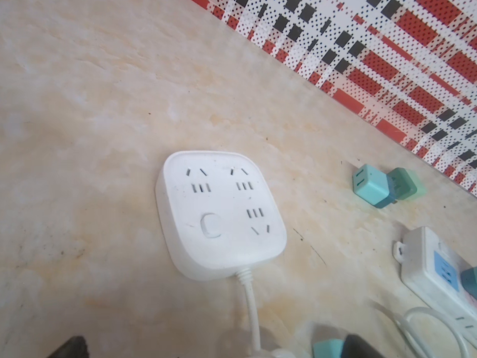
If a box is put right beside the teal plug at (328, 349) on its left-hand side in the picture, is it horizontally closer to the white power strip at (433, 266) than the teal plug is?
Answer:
no
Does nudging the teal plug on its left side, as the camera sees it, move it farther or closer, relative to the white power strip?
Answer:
closer
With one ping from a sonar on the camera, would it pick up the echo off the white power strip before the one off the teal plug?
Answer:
no
